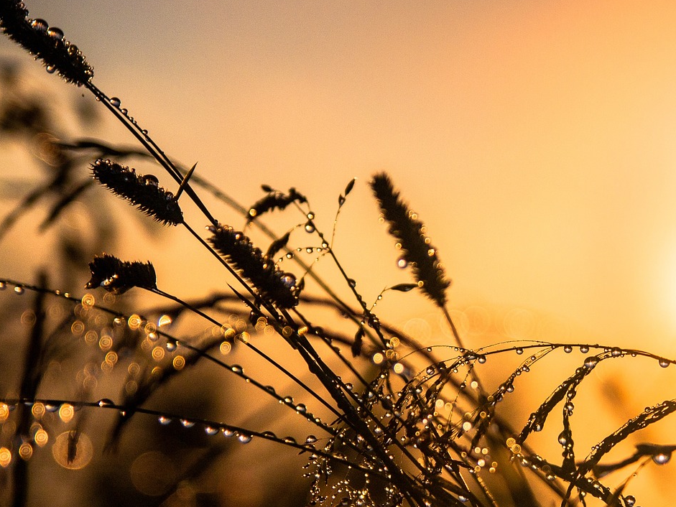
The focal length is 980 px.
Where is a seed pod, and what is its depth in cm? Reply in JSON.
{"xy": [411, 240], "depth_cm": 31.9}
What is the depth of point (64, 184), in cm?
33.4
